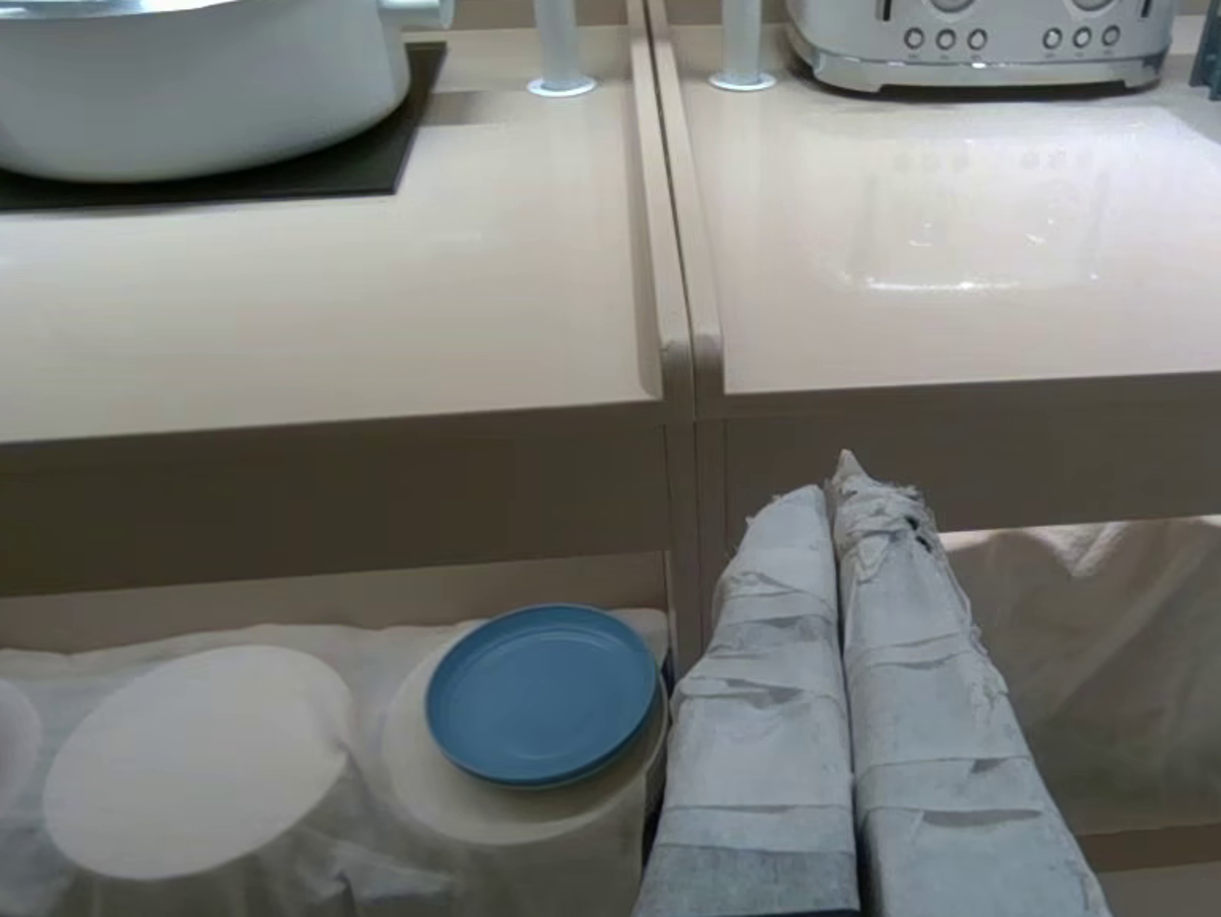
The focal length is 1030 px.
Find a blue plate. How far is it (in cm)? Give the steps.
Position in the image: (543, 687)
Opposite edges: (429, 719), (656, 673)
Span in the image = sqrt((656 - 429)^2 + (719 - 673)^2) = 232 px
Actual span: about 19.1 cm
Distance from the camera = focal length * actual span / span in the image = 1030 * 19.1 / 232 = 84.8 cm
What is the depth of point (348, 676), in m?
0.905
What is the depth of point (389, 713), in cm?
86.8
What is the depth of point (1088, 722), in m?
0.851
